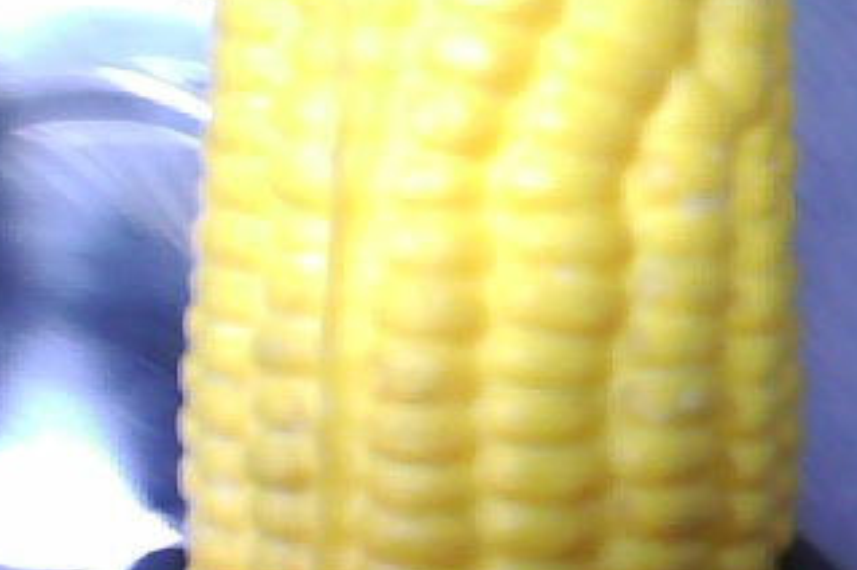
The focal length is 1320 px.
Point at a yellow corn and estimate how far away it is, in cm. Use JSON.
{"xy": [492, 380], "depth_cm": 8.3}
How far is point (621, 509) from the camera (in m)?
0.085
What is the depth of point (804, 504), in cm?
35.2
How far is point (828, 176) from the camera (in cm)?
38.8
